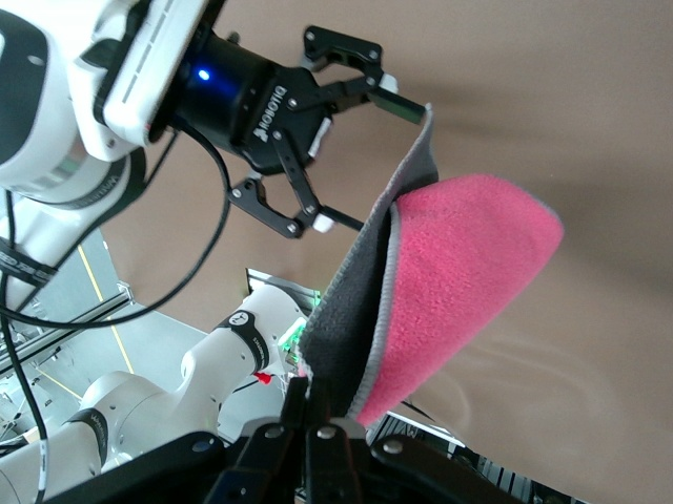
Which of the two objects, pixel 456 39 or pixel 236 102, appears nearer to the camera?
pixel 236 102

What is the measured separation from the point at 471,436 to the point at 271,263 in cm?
52.0

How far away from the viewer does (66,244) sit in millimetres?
335

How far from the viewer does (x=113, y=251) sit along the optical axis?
122.0cm

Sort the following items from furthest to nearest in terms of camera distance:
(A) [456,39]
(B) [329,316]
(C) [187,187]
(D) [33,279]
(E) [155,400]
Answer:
(C) [187,187] → (E) [155,400] → (A) [456,39] → (D) [33,279] → (B) [329,316]

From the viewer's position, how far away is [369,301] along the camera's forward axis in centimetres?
18.4

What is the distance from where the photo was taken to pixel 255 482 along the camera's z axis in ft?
0.291

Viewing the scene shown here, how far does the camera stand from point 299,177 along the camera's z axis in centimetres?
29.2

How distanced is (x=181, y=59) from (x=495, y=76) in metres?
0.376

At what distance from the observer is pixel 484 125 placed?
51.1cm

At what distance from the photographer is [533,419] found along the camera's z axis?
2.227 feet

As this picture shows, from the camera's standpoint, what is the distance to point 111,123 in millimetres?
246

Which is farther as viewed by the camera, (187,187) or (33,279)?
(187,187)

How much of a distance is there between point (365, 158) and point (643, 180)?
0.351 meters

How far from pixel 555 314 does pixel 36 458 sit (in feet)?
2.255

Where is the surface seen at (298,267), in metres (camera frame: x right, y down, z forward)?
(-0.082, 0.027, 0.815)

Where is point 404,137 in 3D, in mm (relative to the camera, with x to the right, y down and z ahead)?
(92, -165, 575)

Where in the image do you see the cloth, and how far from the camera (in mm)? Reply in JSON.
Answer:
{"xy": [442, 294], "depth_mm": 183}
